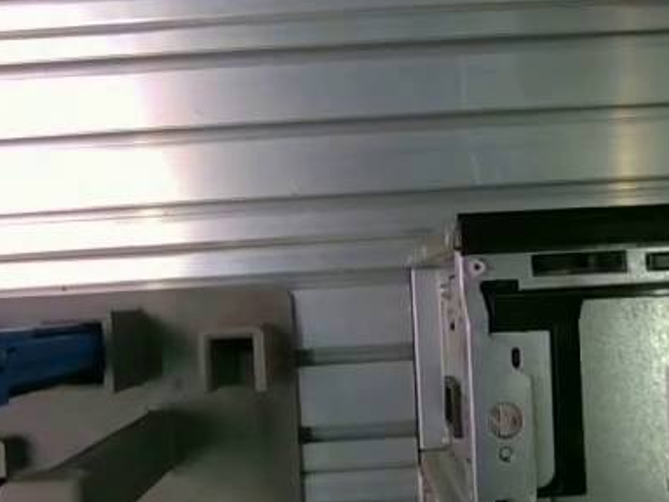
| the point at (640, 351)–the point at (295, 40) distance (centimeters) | 24.7 |
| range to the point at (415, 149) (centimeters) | 36.2 |
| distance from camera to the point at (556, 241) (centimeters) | 18.9 |
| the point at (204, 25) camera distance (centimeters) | 37.0 |
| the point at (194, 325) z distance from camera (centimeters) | 35.6 |
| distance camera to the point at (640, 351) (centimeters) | 19.6 |
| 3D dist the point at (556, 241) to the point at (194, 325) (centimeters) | 21.7 |
